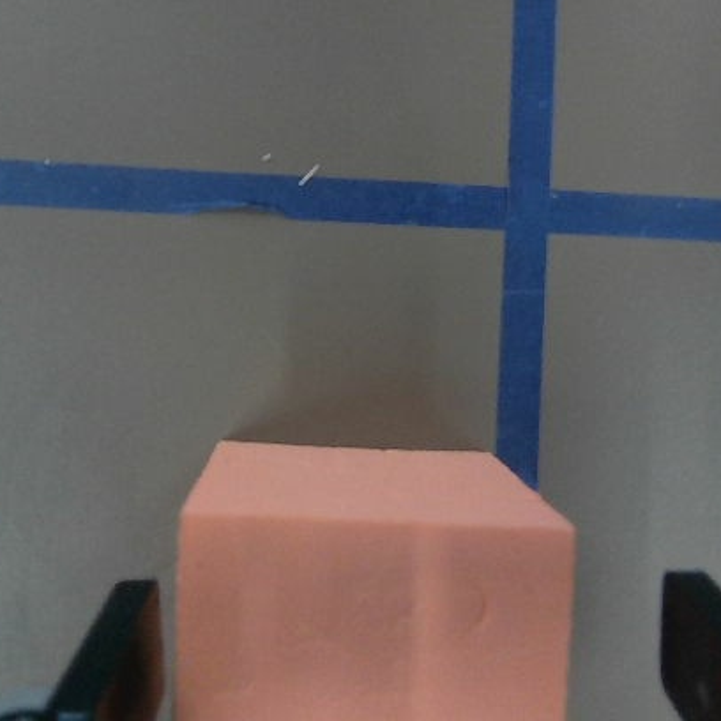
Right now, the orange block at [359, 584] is 4.2 centimeters from the gripper tips.
